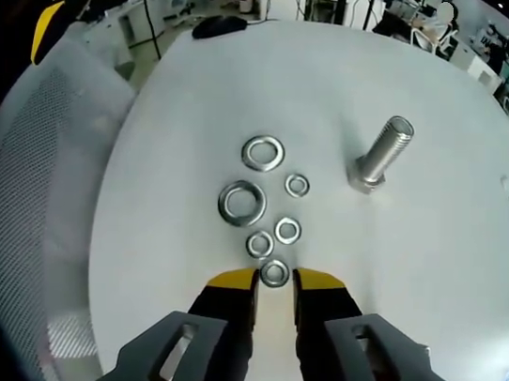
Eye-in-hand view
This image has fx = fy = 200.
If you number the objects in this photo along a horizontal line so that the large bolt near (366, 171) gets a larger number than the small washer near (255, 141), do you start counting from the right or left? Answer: left
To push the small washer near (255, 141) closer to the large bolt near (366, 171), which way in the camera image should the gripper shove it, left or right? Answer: right
